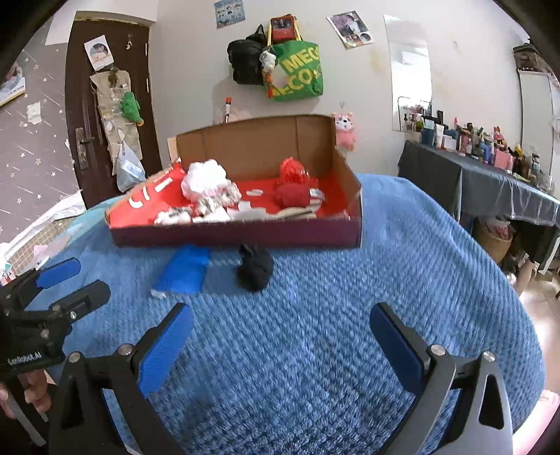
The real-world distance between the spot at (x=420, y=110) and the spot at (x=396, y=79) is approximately 258 mm.
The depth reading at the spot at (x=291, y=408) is 98 mm.
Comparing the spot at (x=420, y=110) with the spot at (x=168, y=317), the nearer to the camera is the spot at (x=168, y=317).
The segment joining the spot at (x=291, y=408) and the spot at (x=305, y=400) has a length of 10 mm.
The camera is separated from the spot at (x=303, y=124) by 381 mm.
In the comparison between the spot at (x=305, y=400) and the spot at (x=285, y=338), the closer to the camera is the spot at (x=305, y=400).
